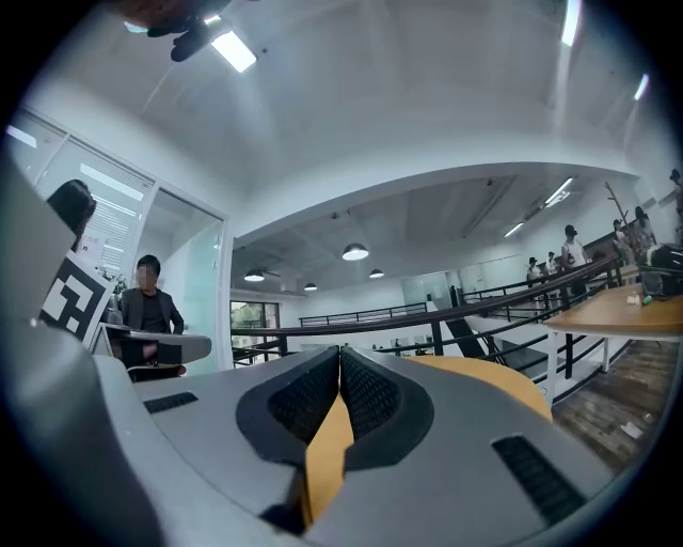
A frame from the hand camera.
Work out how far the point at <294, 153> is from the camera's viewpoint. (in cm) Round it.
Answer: 191cm
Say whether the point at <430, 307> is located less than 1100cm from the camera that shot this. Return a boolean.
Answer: true
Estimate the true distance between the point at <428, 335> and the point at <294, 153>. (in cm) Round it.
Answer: 650cm
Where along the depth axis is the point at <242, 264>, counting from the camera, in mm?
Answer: 4707mm
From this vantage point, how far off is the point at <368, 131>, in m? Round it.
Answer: 1.56m
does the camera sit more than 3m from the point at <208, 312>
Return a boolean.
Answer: false
